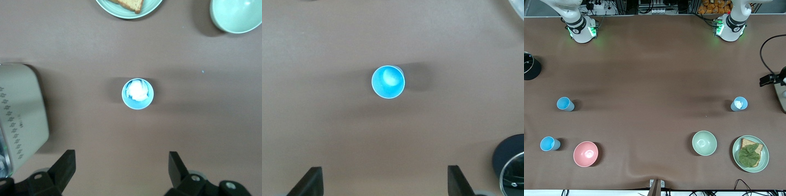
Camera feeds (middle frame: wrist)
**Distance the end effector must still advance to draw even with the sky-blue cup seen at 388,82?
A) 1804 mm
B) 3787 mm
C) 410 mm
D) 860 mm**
C

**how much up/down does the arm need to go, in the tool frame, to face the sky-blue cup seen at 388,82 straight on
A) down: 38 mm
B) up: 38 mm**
B

